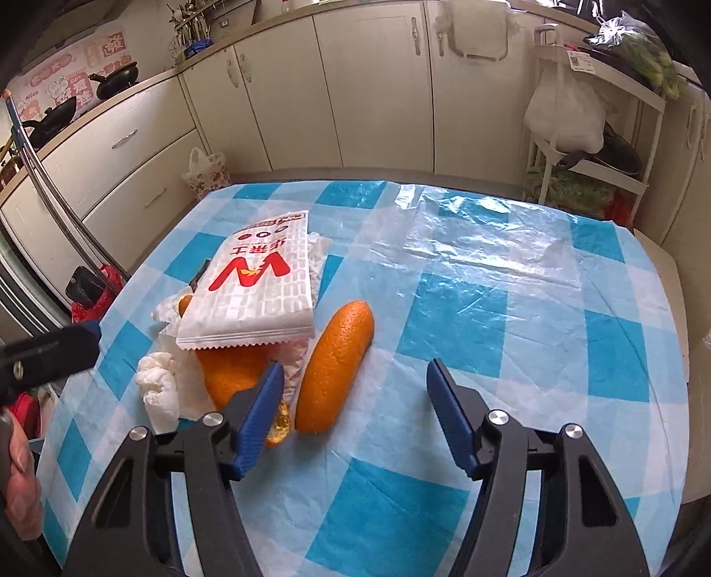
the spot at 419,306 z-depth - 0.153 meters
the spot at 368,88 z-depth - 0.728 meters
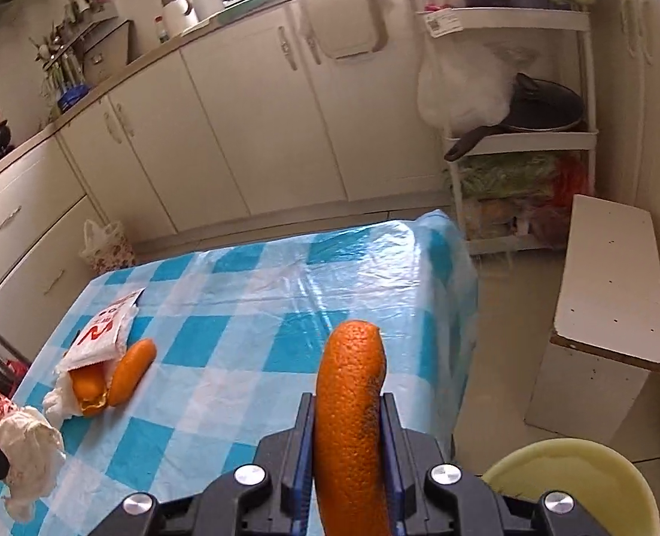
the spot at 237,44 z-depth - 0.907 meters
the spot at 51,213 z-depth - 1.197 meters
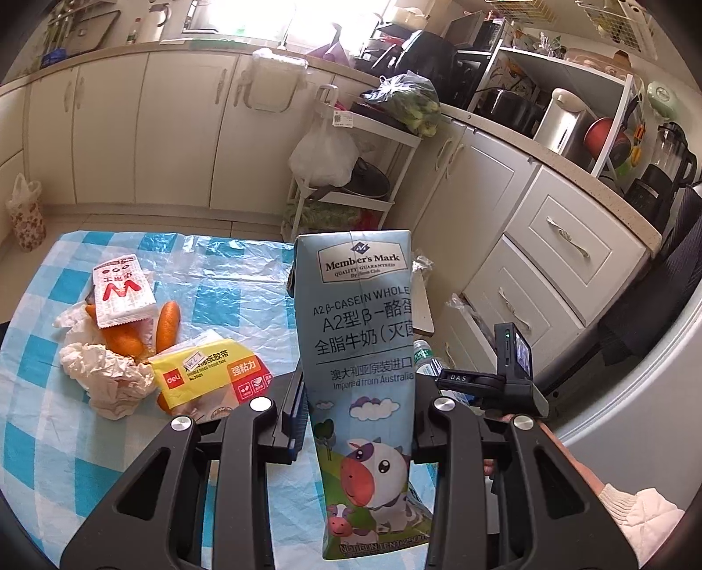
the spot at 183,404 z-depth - 0.167 meters
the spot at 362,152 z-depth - 0.931 meters
